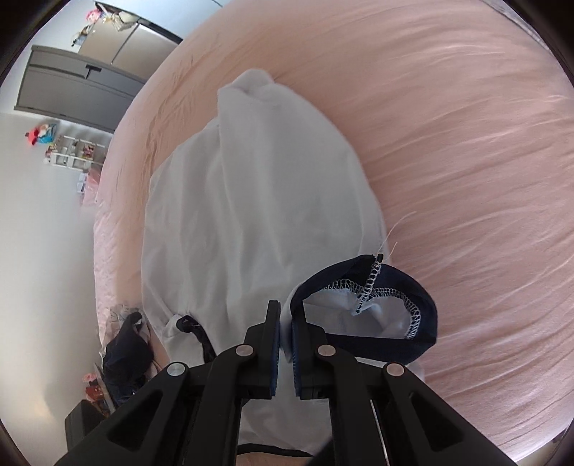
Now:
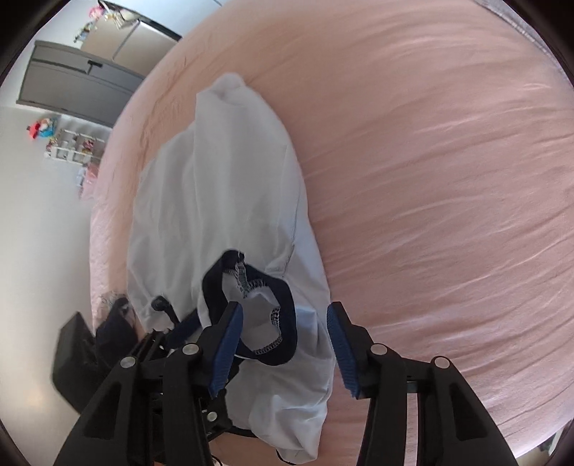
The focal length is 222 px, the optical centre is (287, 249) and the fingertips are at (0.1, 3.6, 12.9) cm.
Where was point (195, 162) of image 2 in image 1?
[224, 163]
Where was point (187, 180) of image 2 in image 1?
[212, 184]
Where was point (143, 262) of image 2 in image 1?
[161, 276]
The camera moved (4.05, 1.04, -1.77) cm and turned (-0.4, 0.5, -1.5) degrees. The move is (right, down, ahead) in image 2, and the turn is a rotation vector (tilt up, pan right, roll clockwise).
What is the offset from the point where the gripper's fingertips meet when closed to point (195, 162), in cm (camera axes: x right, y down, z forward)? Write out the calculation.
Match in image 1: (224, 163)
Lens distortion: too large to triangulate
Depth: about 22.1 cm
Right of the camera: about -10.4 cm
Down from the camera: about -9.9 cm
Offset = (right, down, depth) - fingertips = (-10.4, -9.9, 22.1) - (0.1, 3.6, 12.9) = (-10.5, -13.5, 9.2) cm
Between the fingers? no
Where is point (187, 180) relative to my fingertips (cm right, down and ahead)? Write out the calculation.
Match in image 1: (212, 184)
Lens distortion: too large to triangulate
Depth: about 24.6 cm
Right of the camera: about -12.4 cm
Down from the camera: about -8.6 cm
Offset = (right, down, depth) - fingertips = (-12.4, -8.6, 24.6) - (0.1, 3.6, 12.9) = (-12.5, -12.2, 11.7) cm
Between the fingers? no
